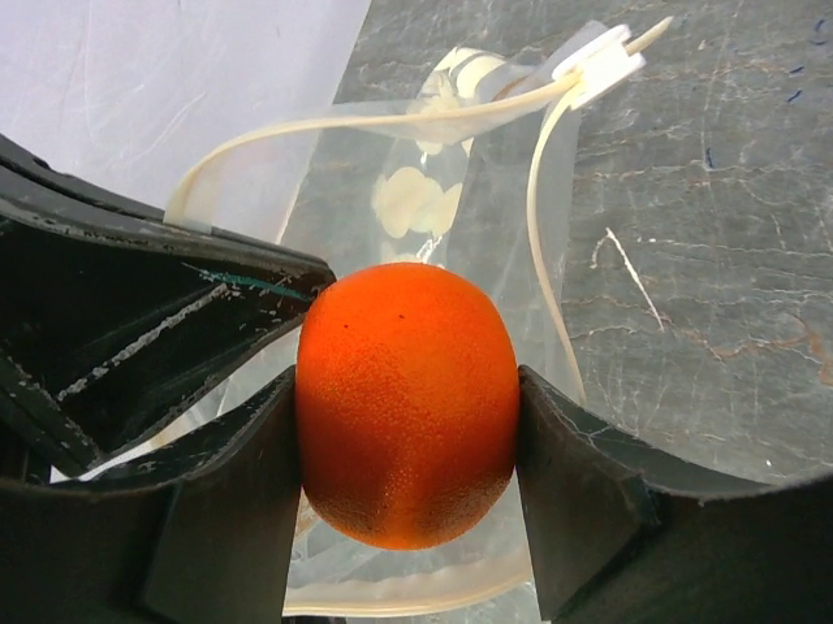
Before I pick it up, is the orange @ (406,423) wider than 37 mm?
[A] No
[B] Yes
B
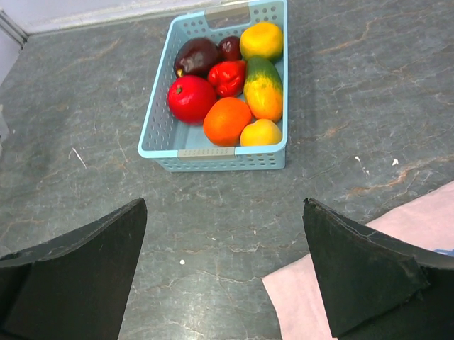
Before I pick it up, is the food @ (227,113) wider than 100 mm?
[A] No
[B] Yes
A
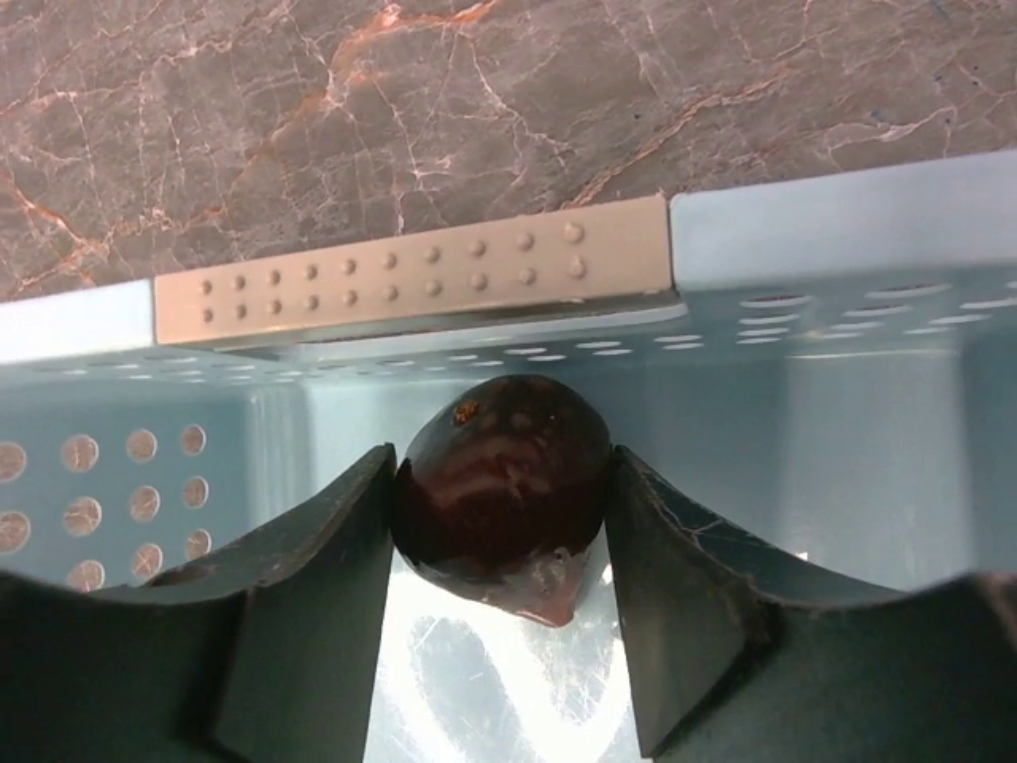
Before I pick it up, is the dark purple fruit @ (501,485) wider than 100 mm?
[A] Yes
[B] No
B
